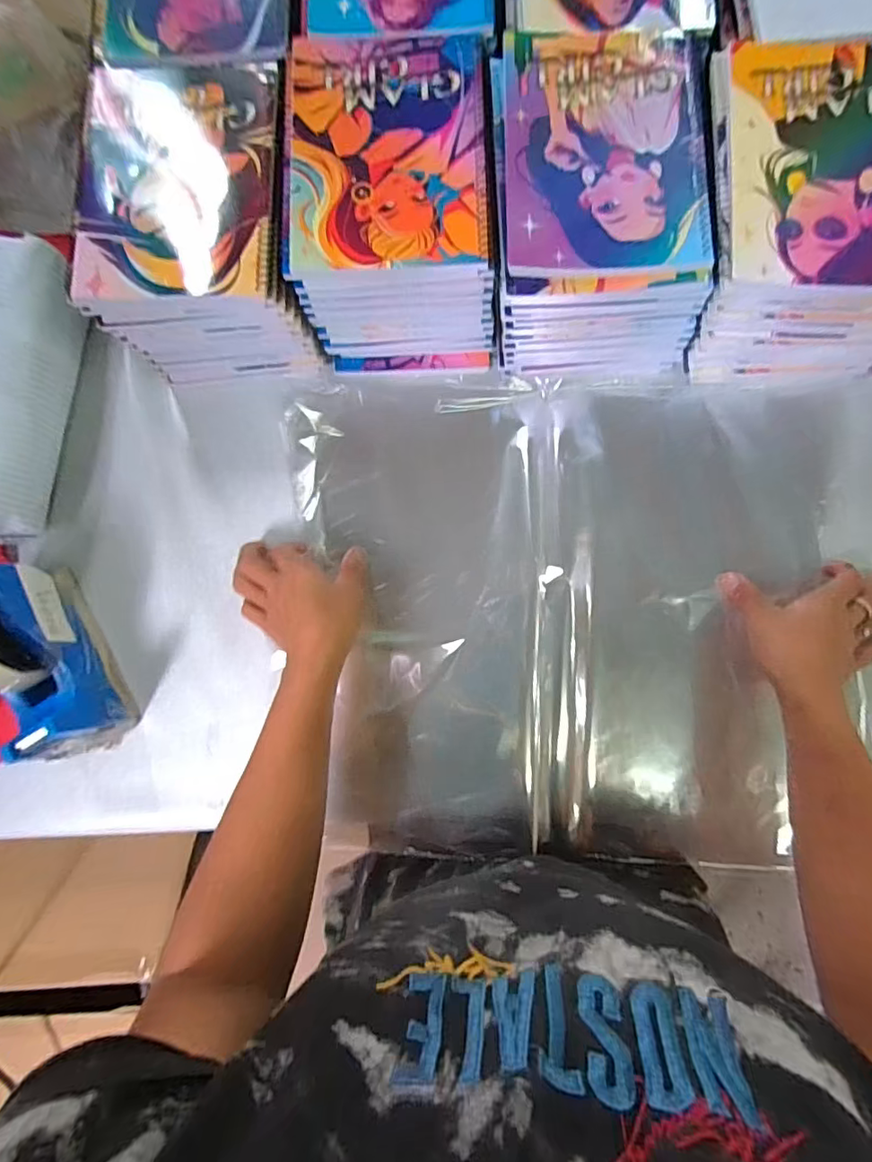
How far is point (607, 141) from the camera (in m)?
0.384
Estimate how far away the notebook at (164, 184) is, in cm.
40.7
